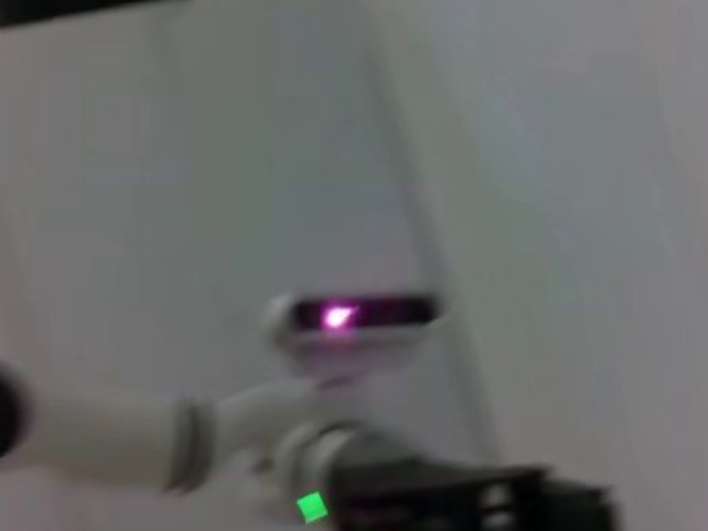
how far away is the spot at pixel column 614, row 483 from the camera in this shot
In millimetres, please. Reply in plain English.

In camera coordinates, the spot at pixel column 614, row 483 has a depth of 967 mm.

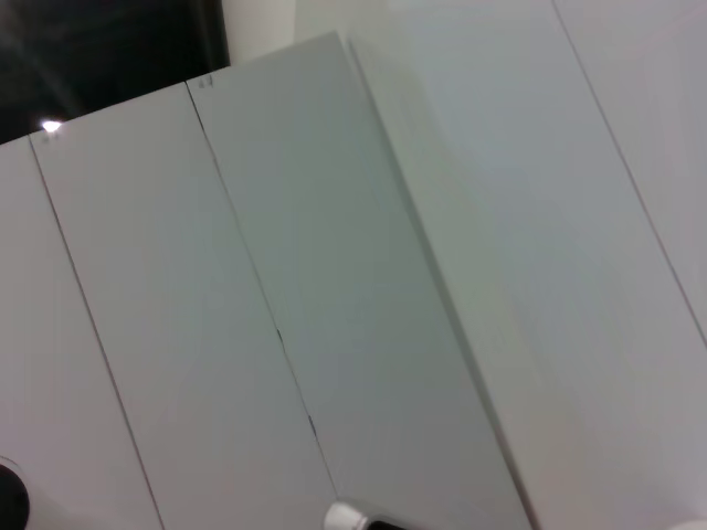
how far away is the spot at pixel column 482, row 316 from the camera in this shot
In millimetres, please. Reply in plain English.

In camera coordinates, the spot at pixel column 482, row 316 has a depth of 1354 mm.

